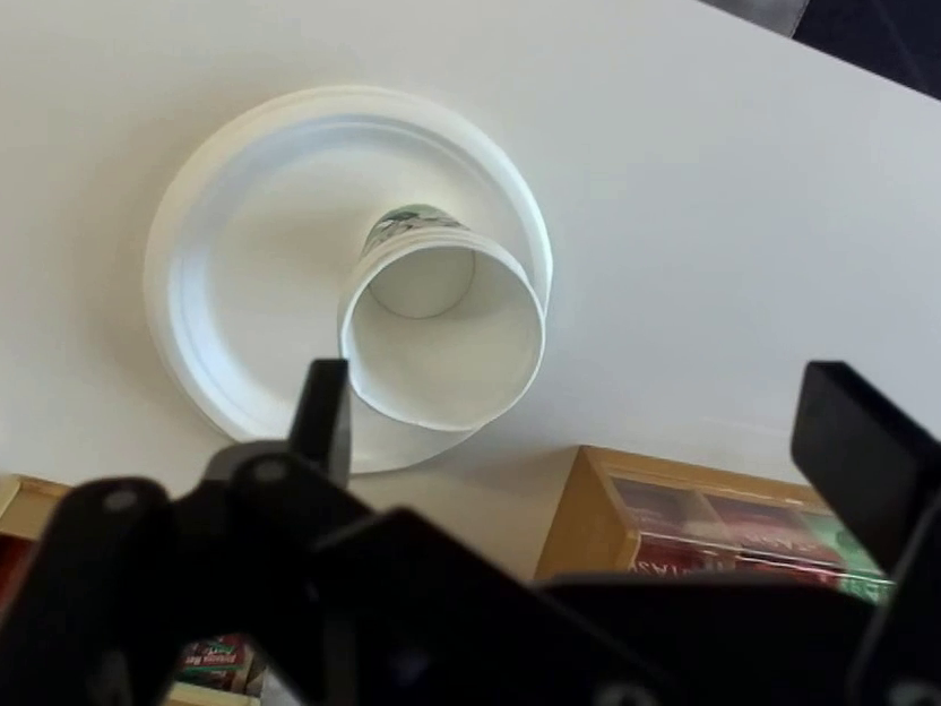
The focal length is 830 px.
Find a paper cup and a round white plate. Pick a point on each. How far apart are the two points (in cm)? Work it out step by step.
Paper cup: at (441, 313), depth ≈ 47.4 cm
Round white plate: at (342, 153), depth ≈ 45.1 cm
Difference in the image plane ≈ 10.3 cm
Depth difference = 47.4 - 45.1 = 2.3 cm
Distance = √(difference in the image plane² + depth difference²) = √(10.3² + 2.3²) = 10.6 cm
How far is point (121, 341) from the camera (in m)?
0.479
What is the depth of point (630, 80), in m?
0.454
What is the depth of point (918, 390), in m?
0.538
